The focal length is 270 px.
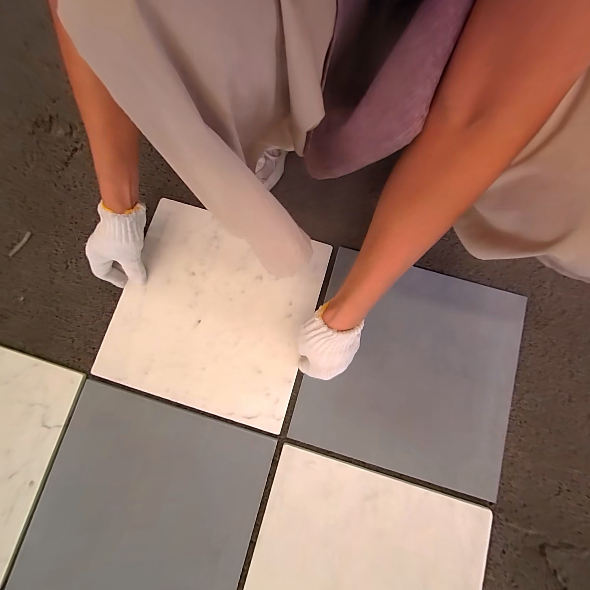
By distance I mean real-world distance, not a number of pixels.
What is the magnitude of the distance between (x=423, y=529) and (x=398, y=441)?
11.5 cm

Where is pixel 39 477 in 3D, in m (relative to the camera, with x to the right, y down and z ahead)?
(-0.377, 0.270, 0.406)

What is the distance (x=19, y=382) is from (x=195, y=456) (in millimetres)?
303

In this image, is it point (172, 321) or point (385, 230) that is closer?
point (385, 230)

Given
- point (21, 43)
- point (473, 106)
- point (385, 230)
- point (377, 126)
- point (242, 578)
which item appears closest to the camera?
point (473, 106)

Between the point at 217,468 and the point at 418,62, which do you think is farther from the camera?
the point at 217,468

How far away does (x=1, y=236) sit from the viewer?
0.479 m

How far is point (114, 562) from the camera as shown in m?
0.368

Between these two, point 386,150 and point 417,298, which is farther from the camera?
point 417,298

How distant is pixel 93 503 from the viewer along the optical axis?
15.29 inches

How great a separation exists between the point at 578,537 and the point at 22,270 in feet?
3.070

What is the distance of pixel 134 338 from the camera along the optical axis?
436 millimetres

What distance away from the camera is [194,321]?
438 mm

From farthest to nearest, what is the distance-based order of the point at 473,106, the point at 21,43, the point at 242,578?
the point at 21,43 > the point at 242,578 > the point at 473,106

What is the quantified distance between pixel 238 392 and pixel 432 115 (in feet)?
1.306

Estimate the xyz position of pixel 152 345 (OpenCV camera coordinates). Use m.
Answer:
(-0.225, 0.080, 0.434)

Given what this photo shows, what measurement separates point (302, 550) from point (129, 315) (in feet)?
1.392

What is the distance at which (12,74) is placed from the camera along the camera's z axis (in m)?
0.549

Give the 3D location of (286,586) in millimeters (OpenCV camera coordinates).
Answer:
(-12, 396, 374)

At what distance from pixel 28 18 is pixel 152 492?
3.183 ft

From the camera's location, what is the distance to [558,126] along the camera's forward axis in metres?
0.165

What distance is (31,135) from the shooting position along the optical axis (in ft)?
1.649

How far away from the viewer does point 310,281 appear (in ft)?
1.441
